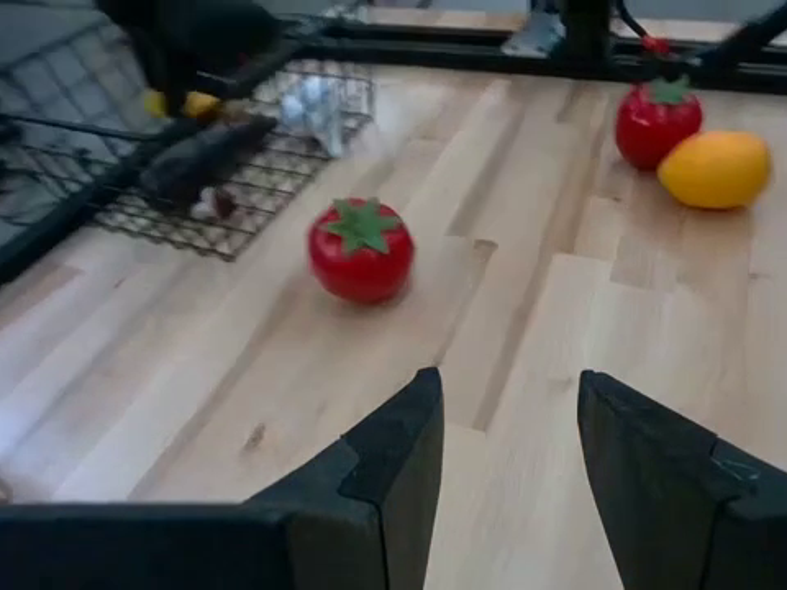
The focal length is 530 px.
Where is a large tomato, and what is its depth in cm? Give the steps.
Location: (358, 238)
Endpoints: (309, 250), (413, 250)
Size in pixels = 413 - 309 = 104 px
Physical size ≈ 6.6 cm
Depth = focal length × physical size / size in pixels = 530 × 6.6 / 104 = 33.6 cm
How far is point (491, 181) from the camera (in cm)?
46.1
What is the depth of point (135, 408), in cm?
32.6
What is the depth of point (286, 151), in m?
0.520
